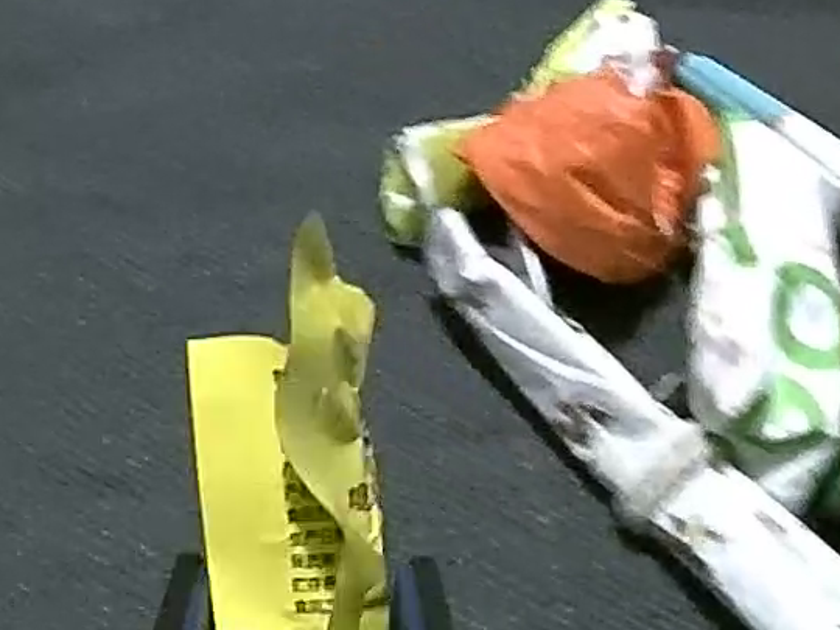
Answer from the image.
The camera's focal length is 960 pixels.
How far from the camera would you say the orange bag at pixel x=599, y=165 is? (Unit: inches) Around 6.2 inches
Planning a pinch grasp on the orange bag at pixel x=599, y=165: how wide is it? (Unit: inches) Around 1.6 inches
